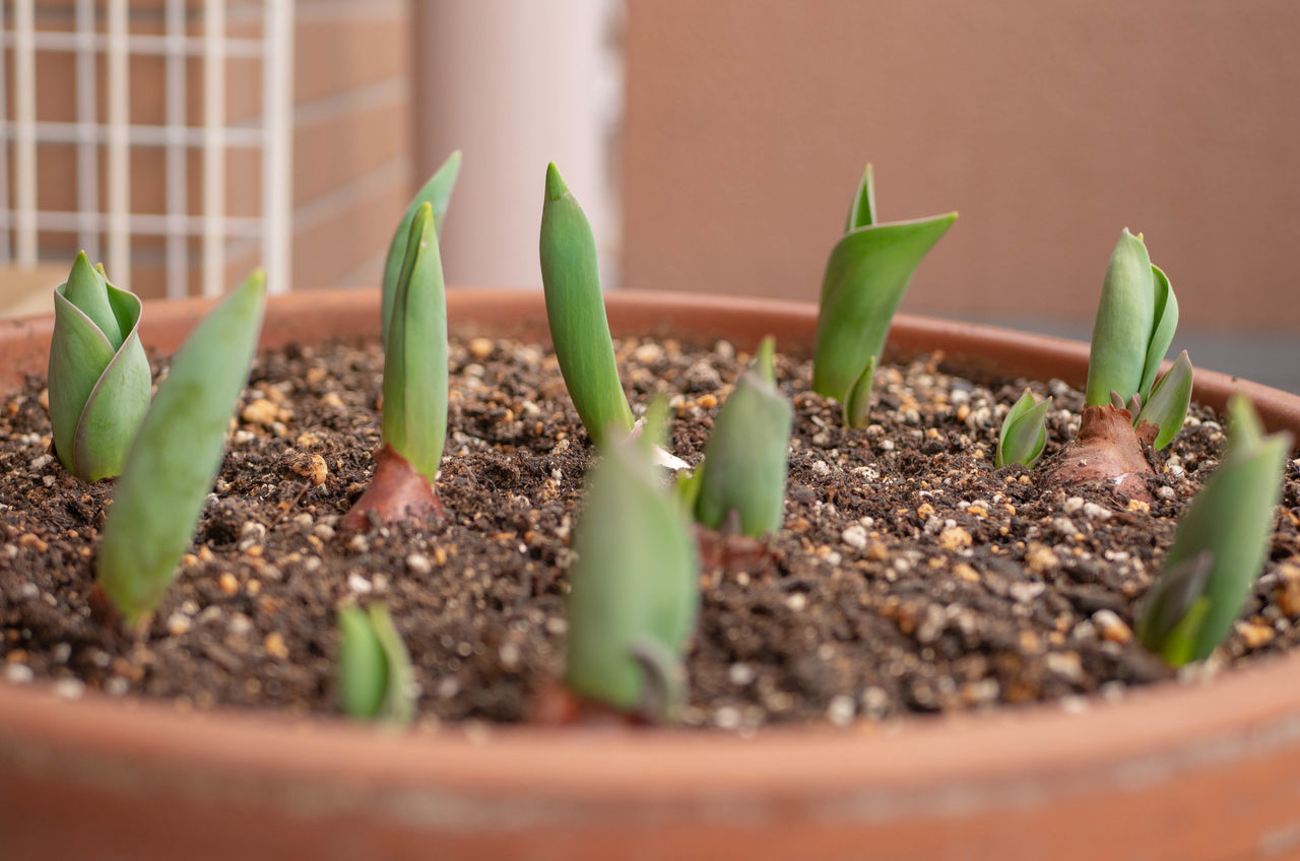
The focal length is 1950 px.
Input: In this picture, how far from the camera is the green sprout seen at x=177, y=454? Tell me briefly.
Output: That's 0.385 metres.
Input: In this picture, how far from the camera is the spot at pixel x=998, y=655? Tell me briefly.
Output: That's 0.404 metres.
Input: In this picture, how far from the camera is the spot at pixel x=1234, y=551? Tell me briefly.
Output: That's 0.387 metres.
